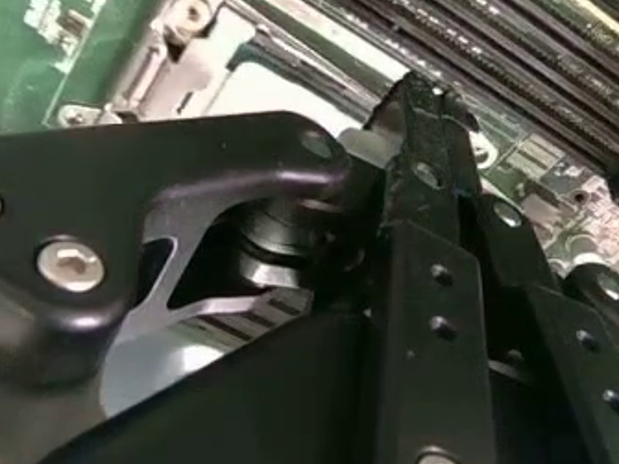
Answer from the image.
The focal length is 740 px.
> What depth would a depth sensor at the camera report for the point at (442, 341)? Don't use digits.
eight centimetres
> Check which of the point at (420, 381) and the point at (429, 111) is farther from the camera.
the point at (429, 111)
> which of the point at (126, 300) and the point at (76, 84) does the camera see from farther away
the point at (76, 84)
